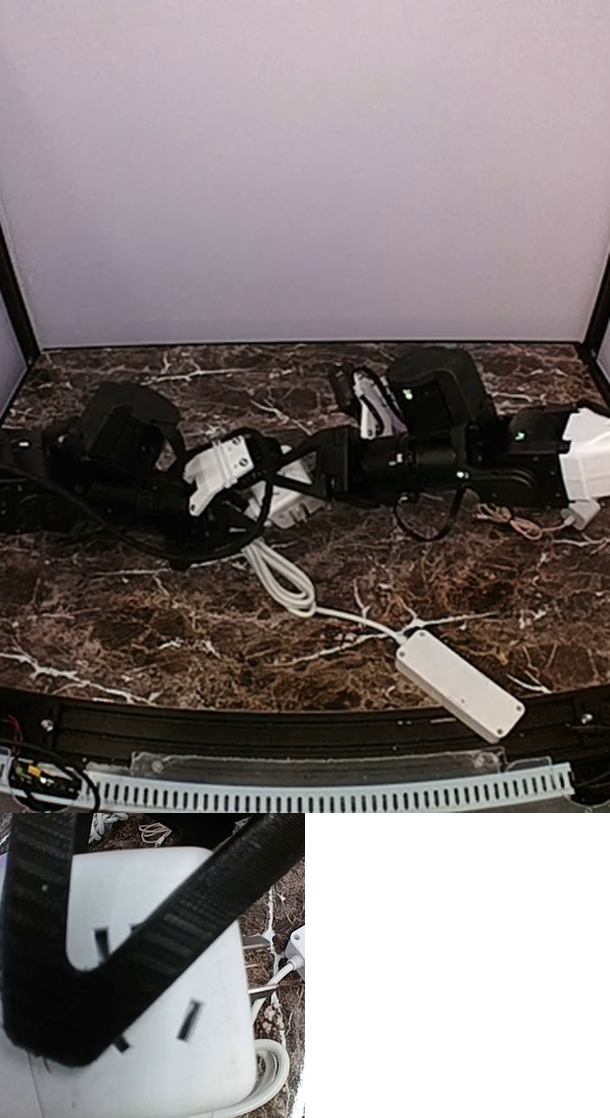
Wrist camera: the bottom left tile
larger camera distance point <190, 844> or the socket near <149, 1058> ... Point <190, 844>.
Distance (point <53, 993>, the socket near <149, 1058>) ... 2.0 cm.
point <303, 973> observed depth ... 26.3 cm.
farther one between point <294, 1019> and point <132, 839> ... Point <132, 839>.
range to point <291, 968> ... 26.5 cm.
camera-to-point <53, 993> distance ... 4.3 cm.
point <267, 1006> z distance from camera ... 26.9 cm.
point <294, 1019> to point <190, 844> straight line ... 21.2 cm.
